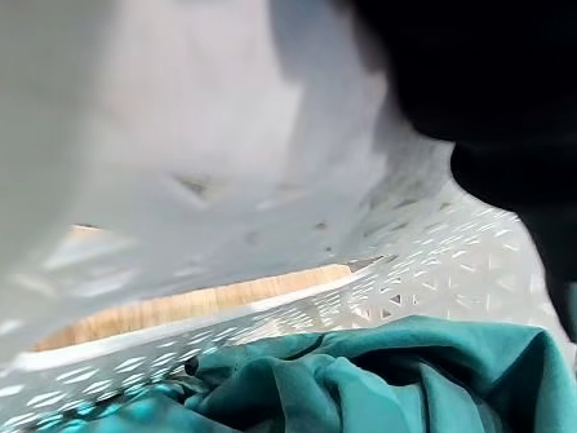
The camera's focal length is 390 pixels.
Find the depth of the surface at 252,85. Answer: 5.2 cm
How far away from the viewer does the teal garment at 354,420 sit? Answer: 10.9 cm
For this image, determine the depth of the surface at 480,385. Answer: 12.3 cm
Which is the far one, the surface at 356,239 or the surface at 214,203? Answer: the surface at 356,239
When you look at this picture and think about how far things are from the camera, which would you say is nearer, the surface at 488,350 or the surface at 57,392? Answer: the surface at 57,392
